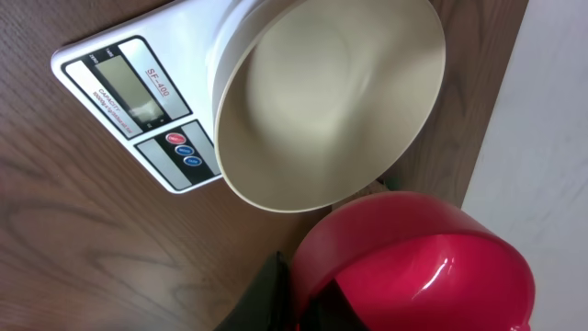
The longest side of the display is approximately 5 centimetres.
